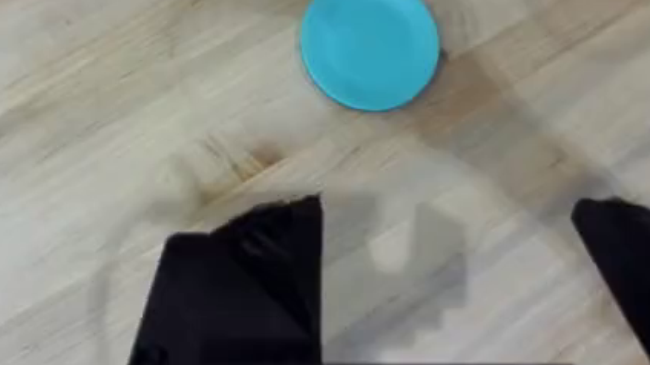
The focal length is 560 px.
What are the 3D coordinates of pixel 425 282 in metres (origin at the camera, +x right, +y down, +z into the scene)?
(0.080, 0.079, 0.445)

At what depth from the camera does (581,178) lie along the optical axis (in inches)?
18.57

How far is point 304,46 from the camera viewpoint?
446 mm

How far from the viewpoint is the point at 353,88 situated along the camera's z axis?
449 millimetres

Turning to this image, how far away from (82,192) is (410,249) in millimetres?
257

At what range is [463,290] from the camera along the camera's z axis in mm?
448

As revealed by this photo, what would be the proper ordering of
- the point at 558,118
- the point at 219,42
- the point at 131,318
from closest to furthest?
the point at 131,318, the point at 219,42, the point at 558,118

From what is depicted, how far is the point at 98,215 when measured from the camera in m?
0.42

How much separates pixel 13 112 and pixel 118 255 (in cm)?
13.5

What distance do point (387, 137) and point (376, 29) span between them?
9.0 cm

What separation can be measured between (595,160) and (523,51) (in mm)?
111

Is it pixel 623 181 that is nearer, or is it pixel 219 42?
pixel 219 42

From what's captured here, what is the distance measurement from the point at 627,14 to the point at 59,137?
49.1 centimetres

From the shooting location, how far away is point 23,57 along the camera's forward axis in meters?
0.43

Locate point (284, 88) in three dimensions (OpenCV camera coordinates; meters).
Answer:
(-0.033, -0.076, 0.449)

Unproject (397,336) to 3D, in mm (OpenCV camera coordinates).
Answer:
(57, 120, 437)

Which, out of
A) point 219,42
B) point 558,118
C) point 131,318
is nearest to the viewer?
point 131,318

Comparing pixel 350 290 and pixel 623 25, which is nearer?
pixel 350 290

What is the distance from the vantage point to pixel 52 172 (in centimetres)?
41.9

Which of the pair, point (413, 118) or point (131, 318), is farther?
point (413, 118)

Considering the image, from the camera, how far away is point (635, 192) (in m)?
0.48

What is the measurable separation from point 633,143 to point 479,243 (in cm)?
16.6

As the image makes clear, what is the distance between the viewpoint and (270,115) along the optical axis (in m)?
0.45
